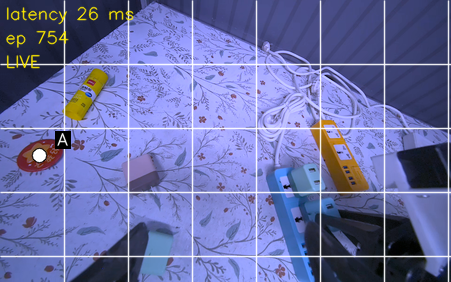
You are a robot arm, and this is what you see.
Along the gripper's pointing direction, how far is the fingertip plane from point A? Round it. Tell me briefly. Point A: 14 centimetres.
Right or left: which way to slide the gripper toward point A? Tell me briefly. I'm going with left.
